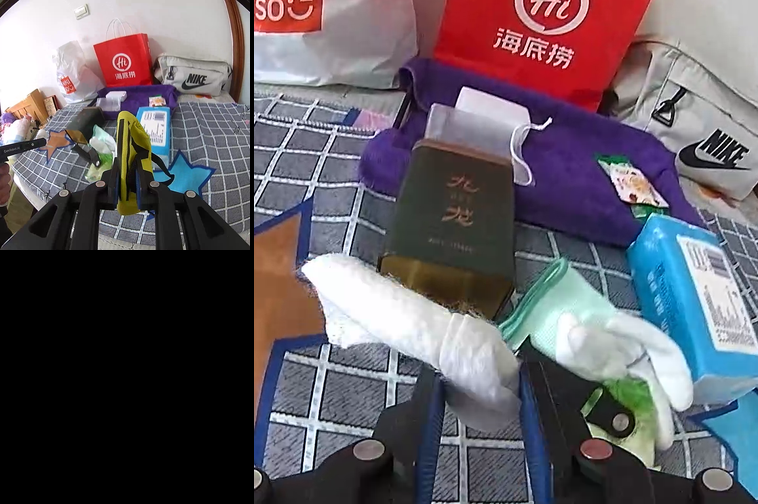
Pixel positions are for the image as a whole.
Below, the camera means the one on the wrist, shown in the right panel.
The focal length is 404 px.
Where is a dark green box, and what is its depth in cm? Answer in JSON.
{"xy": [454, 223], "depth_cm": 24.3}
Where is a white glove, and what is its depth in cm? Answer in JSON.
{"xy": [590, 333], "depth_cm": 24.1}
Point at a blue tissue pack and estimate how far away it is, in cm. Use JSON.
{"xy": [695, 301], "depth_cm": 27.8}
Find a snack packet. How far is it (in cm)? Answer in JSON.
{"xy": [630, 182], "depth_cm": 44.0}
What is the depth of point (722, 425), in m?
0.28
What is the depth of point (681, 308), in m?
0.28
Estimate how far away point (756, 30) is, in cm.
48.0
